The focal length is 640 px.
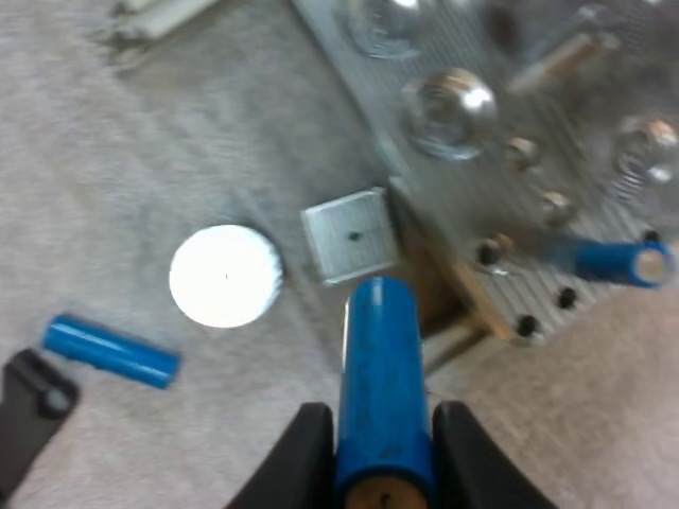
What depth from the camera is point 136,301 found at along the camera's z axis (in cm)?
33.3

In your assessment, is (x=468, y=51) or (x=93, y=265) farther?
(x=93, y=265)

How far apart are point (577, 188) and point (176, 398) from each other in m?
0.223

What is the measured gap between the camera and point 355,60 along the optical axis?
28.3 centimetres

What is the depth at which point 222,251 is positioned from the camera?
0.309 m

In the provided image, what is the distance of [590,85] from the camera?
29.2 cm

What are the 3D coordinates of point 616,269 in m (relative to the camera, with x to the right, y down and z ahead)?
(0.108, 0.002, 0.262)

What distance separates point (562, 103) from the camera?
0.291m

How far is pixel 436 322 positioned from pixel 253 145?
0.133m

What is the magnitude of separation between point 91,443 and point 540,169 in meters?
0.260

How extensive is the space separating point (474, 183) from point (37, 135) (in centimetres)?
21.7

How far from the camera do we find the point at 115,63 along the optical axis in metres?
0.326

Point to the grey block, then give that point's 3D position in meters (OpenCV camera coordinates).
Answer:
(350, 239), at (0.002, -0.013, 0.313)

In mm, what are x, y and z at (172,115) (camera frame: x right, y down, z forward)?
(-89, -77, 331)

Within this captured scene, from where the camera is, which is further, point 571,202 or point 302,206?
point 302,206

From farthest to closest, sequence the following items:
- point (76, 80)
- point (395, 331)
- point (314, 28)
point (76, 80) → point (314, 28) → point (395, 331)

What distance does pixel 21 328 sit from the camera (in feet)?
1.079

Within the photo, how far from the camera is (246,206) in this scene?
336 mm
